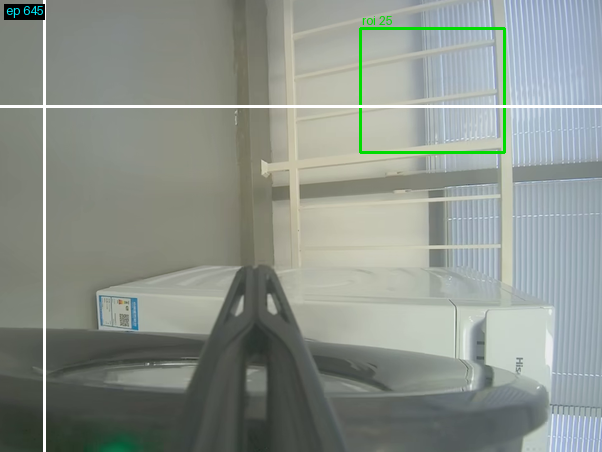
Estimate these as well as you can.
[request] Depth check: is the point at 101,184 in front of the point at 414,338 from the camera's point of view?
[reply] No
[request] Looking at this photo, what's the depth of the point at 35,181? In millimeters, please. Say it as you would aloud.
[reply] Four hundred sixty-eight millimetres
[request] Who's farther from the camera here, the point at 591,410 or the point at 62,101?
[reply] The point at 591,410
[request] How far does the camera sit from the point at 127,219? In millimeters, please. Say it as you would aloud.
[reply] Six hundred sixty-two millimetres
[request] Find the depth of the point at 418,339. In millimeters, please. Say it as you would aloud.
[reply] Four hundred thirty-four millimetres
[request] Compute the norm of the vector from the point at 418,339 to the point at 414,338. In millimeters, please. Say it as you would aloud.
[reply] Five millimetres
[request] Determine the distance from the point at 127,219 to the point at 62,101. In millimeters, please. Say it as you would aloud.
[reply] Two hundred seventy-three millimetres
